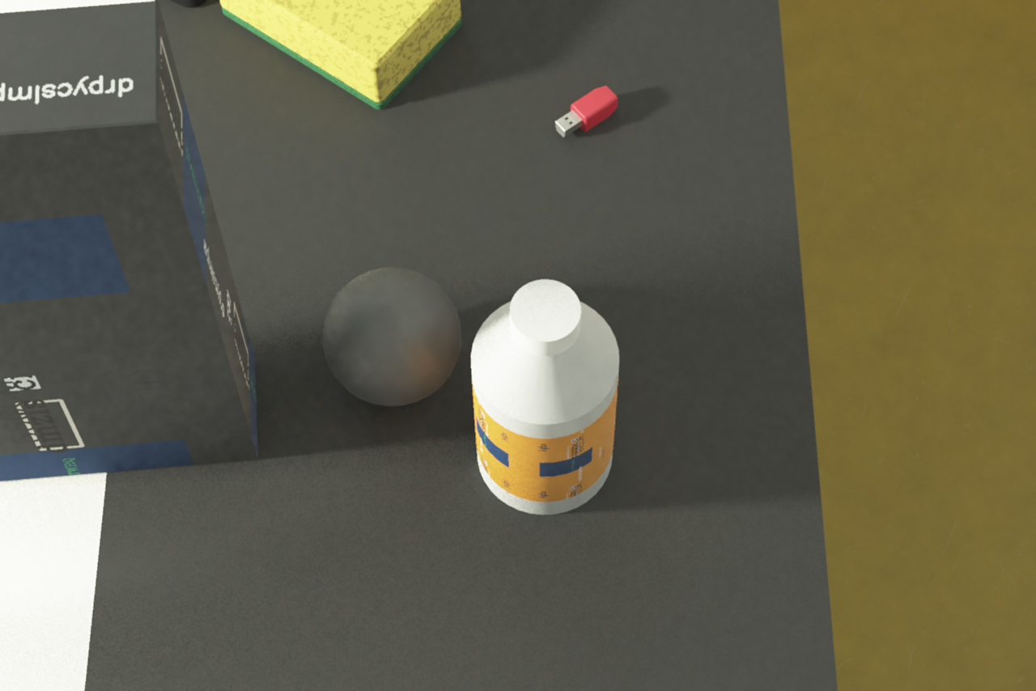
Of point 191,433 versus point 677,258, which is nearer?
point 191,433

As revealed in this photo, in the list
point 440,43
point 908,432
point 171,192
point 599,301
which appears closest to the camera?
point 171,192

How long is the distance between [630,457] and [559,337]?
0.475ft

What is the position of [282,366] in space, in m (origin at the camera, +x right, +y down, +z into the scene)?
(-0.117, 0.011, 0.983)

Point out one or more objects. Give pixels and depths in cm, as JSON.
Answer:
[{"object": "ball", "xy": [392, 337], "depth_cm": 91.9}, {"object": "bottle", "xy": [545, 399], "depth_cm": 85.2}]

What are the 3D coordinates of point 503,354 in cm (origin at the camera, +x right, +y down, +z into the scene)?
(-0.6, 0.4, 85.3)

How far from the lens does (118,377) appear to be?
873 millimetres

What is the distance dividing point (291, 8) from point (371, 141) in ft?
0.263

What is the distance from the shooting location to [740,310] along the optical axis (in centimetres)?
99.5

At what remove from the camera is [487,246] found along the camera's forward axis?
1015 mm

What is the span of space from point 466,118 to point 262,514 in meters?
0.246

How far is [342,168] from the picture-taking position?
1.038m

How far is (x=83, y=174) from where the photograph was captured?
0.733m

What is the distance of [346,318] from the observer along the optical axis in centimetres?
92.7

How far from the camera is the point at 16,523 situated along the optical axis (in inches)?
37.19

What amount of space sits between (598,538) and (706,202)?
196 millimetres

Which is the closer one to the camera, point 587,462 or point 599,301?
point 587,462

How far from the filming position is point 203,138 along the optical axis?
1048 mm
